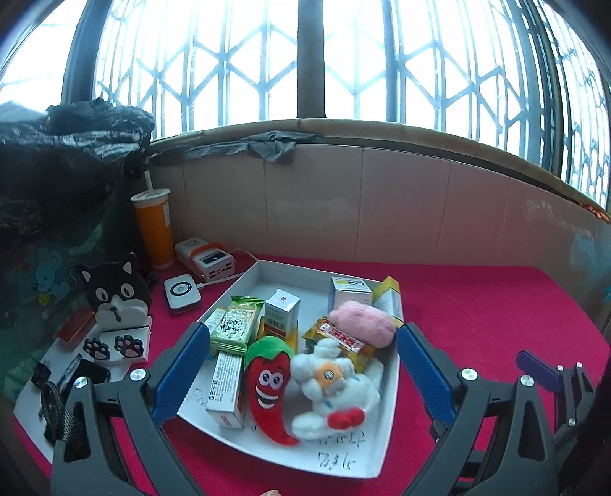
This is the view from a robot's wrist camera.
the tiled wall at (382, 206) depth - 45.8 centimeters
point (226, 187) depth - 46.7 centimeters
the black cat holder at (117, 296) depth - 27.6 centimeters
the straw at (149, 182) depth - 41.5 centimeters
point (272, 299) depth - 27.1 centimeters
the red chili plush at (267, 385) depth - 19.6 centimeters
